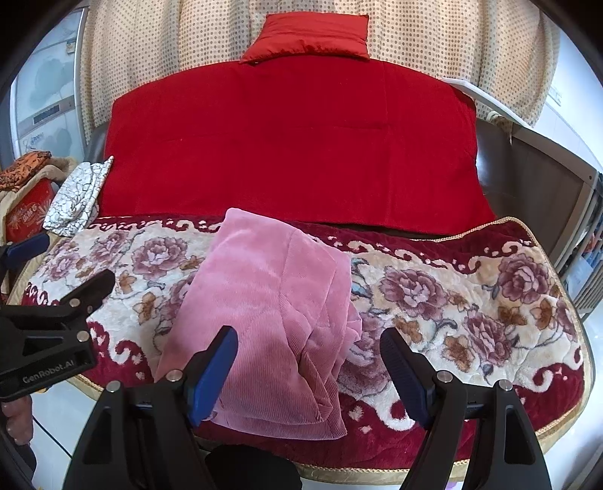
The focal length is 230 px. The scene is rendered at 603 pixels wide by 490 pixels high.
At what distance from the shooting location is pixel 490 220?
1.540 feet

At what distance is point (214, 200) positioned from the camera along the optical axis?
572 millimetres

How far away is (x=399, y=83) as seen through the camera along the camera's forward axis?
0.470 m

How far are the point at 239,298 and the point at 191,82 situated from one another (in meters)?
0.769

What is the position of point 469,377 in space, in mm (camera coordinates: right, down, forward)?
(247, 169, 256)

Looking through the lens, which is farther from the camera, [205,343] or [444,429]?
[205,343]

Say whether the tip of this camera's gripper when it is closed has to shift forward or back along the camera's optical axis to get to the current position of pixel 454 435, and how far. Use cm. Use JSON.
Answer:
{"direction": "back", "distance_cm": 8.4}

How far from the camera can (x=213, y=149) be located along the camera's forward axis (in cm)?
55.7

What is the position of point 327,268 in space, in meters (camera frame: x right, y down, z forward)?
(0.027, 0.004, 0.293)

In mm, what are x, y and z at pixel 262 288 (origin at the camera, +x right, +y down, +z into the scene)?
(-50, 26, 262)

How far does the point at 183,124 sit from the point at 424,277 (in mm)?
781

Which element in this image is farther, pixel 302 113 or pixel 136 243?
pixel 302 113

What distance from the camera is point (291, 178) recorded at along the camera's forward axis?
0.551 metres

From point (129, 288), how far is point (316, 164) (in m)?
0.506

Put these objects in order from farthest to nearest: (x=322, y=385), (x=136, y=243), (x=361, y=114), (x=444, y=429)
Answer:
(x=361, y=114) → (x=136, y=243) → (x=322, y=385) → (x=444, y=429)

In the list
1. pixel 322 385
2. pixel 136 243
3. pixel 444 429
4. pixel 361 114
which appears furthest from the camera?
pixel 361 114

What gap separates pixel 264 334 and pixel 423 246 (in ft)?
1.497

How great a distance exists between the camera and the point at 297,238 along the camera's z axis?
11.98 inches

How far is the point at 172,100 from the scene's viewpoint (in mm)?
533

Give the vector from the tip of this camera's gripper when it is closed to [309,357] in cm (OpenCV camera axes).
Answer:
(0.3, 5.3, 8.6)

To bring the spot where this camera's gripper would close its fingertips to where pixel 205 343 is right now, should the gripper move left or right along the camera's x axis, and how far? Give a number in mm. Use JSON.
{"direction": "left", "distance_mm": 95}

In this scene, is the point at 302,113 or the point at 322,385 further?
the point at 302,113

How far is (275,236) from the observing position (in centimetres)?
30.8

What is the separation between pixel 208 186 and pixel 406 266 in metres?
0.537

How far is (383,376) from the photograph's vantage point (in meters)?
0.265

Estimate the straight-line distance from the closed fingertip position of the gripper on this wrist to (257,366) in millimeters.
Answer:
80

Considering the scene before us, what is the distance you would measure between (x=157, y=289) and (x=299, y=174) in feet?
1.367
